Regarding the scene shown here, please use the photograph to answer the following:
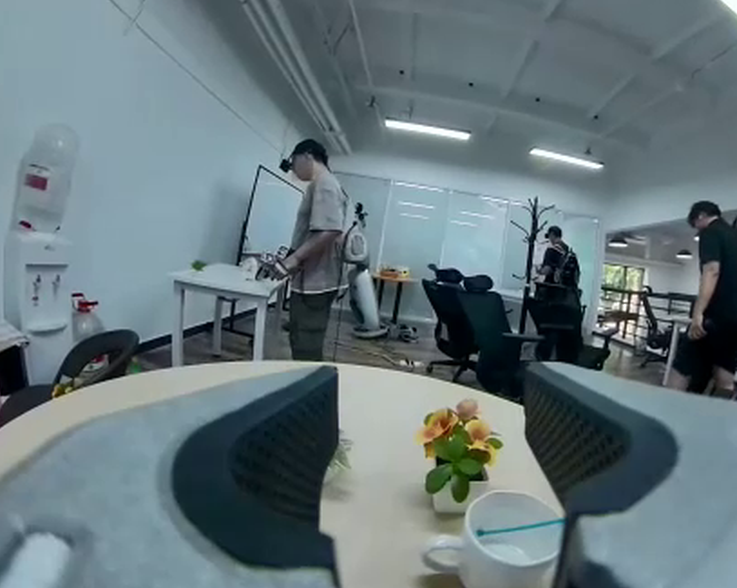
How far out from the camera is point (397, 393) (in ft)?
2.193

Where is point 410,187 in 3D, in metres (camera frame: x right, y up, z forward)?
(0.686, 1.871, 4.516)

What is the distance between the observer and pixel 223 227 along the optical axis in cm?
271.2

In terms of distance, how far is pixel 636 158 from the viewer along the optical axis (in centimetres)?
301.2

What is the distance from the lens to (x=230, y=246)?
9.567ft

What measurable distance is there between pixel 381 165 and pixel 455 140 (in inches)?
58.02

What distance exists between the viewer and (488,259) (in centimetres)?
447.0

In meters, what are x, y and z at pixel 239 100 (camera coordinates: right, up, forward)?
(-1.380, 1.812, 2.274)

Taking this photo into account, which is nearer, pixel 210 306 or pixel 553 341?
pixel 553 341

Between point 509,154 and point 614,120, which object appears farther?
point 509,154

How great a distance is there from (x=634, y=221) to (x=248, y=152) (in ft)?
19.791

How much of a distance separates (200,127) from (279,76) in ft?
4.698

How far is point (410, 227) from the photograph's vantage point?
15.100 ft

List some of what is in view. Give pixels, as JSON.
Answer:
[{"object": "cup", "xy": [495, 547]}]

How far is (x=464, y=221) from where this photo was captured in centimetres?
445.7

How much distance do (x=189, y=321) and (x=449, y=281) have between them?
2.418m

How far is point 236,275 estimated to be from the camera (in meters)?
1.845

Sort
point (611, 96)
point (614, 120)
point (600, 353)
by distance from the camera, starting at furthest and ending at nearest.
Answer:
point (614, 120)
point (611, 96)
point (600, 353)
